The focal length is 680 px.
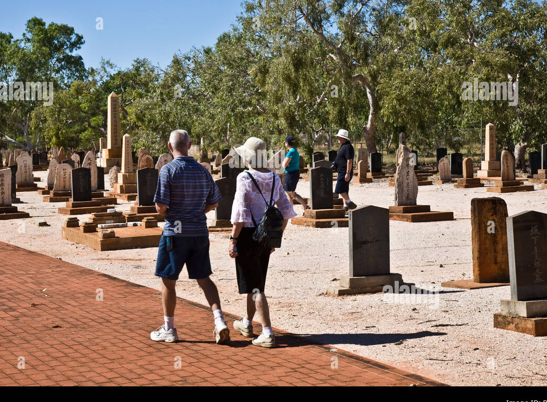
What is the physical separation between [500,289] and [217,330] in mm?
4087

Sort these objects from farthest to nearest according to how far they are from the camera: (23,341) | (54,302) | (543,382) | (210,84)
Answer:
1. (210,84)
2. (54,302)
3. (23,341)
4. (543,382)

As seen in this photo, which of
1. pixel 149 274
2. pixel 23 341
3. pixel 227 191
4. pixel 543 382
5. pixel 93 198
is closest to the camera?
pixel 543 382

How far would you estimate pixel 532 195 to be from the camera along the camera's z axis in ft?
72.5

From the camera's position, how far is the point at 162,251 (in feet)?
20.7

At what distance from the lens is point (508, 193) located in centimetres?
2336

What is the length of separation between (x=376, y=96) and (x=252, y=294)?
1150 inches

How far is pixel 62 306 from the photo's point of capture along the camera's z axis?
7975 mm

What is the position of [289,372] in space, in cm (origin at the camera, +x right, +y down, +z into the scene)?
(13, 138, 555)

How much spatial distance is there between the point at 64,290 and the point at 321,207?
28.0ft

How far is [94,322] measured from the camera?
23.7ft

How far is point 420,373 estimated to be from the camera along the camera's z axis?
5.59m

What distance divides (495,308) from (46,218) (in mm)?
14249

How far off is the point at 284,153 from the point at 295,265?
48.2 feet

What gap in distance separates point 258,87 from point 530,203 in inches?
819

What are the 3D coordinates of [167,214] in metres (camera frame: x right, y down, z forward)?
(-0.99, 0.13, 6.37)

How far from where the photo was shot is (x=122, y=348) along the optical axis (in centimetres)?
621

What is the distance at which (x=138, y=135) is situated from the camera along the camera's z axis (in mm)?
43368

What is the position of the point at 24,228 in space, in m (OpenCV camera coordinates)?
(-6.07, 0.66, 16.52)

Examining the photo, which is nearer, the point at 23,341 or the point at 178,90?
the point at 23,341

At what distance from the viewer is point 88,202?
67.2 feet

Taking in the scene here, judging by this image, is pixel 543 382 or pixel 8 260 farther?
pixel 8 260

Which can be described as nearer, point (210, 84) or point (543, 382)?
point (543, 382)
